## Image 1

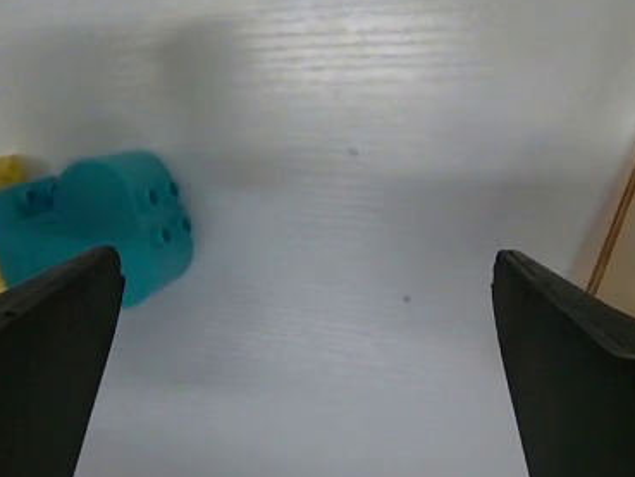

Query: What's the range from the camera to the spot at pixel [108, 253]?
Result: ~0.144 meters.
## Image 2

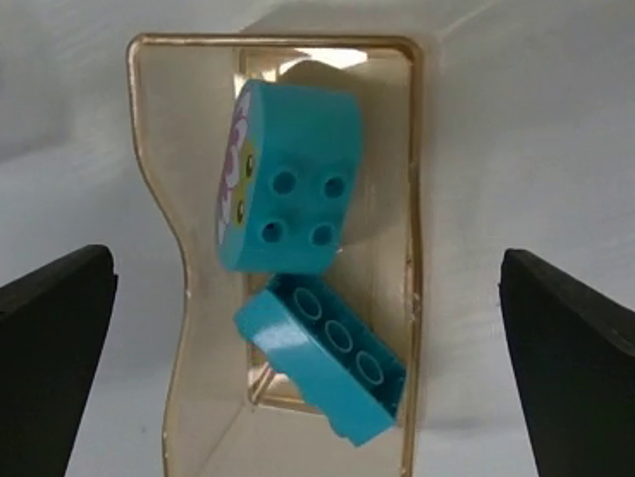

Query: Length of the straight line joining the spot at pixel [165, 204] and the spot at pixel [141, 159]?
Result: ~0.021 meters.
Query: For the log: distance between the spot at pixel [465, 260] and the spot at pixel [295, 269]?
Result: ~0.064 meters.
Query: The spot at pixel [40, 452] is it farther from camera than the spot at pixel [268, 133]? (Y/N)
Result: N.
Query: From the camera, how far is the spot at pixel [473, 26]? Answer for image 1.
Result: ~0.239 meters.
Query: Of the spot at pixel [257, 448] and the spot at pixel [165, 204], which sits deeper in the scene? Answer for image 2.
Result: The spot at pixel [257, 448].
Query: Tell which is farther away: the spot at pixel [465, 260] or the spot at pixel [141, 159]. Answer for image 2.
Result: The spot at pixel [465, 260].
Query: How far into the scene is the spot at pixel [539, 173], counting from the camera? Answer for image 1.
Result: ~0.244 meters.
